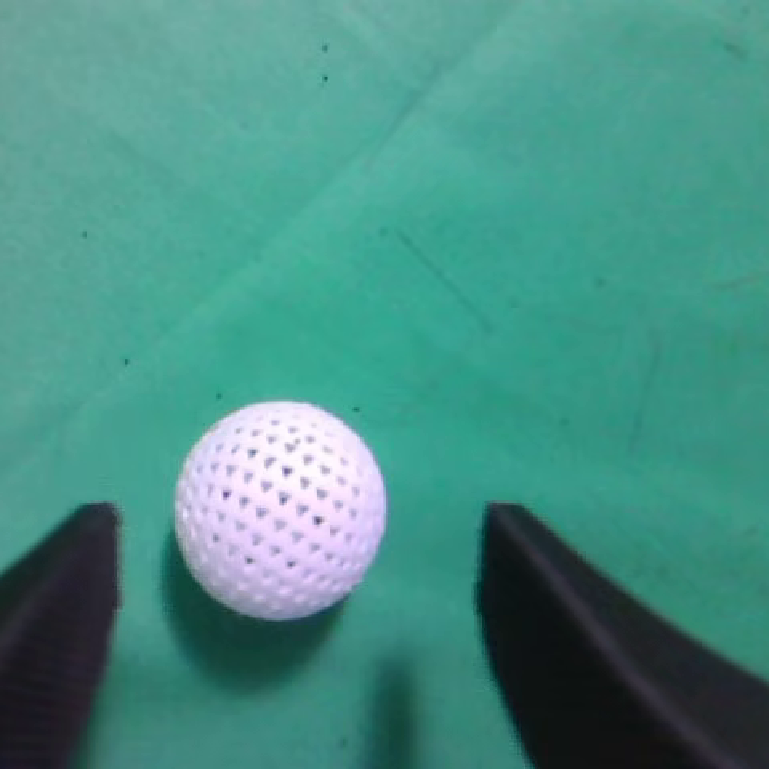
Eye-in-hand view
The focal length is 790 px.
(1) Lateral offset, tool tip to the small white dimpled golf ball in cm?
Solution: 0.4 centimeters to the left.
(2) how far do I still have to push forward to be even with the small white dimpled golf ball
(in cm)
Solution: 1.5 centimeters.
